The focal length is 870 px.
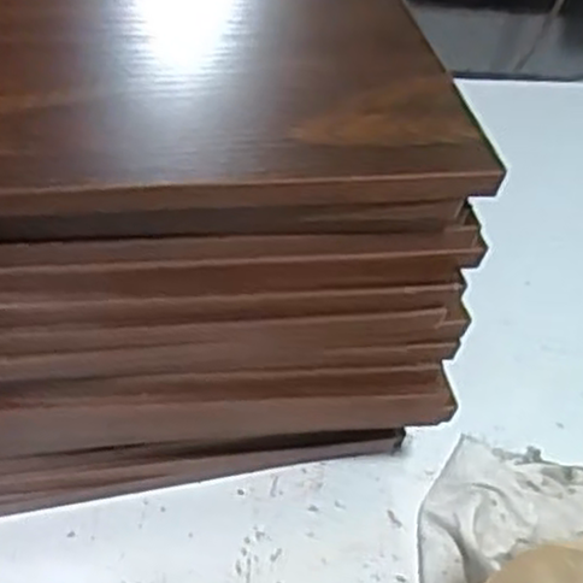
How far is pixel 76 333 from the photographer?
0.369m

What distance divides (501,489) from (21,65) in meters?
0.344

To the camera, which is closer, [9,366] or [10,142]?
[10,142]

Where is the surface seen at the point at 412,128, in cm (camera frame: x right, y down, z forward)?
(4.7, -6.5, 38.2)

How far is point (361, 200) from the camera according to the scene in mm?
362

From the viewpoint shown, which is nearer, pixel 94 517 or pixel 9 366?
pixel 9 366

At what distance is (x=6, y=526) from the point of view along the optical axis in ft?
1.468

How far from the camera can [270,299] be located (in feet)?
1.282

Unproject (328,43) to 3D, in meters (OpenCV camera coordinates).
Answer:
(0.013, -0.105, 0.403)

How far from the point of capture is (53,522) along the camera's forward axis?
45.7 cm

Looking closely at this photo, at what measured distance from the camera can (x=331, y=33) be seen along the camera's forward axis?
40.9 centimetres

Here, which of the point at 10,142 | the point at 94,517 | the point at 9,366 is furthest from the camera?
the point at 94,517

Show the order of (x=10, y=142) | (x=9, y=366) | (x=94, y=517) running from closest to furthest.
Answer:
(x=10, y=142)
(x=9, y=366)
(x=94, y=517)

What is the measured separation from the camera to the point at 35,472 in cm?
44.5

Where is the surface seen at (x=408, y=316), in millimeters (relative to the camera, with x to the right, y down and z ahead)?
(51, 13, 415)

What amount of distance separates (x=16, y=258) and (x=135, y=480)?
174mm

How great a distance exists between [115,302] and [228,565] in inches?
6.95

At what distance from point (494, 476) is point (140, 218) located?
0.275m

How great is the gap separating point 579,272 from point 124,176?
452 millimetres

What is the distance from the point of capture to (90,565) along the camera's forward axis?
446mm

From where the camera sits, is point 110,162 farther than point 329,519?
No

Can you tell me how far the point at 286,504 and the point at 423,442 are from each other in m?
0.100

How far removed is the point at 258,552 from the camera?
47.4 centimetres
